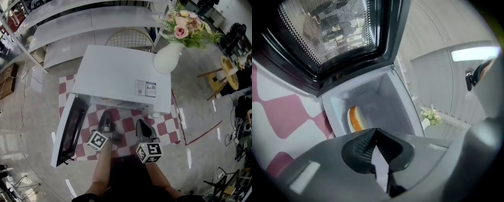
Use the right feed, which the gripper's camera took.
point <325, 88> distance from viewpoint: 4.4 in
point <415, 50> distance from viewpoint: 53.8 in
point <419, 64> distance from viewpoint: 63.1 in
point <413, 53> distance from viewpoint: 59.4 in
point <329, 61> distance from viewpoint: 3.2 in
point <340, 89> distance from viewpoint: 5.4 in
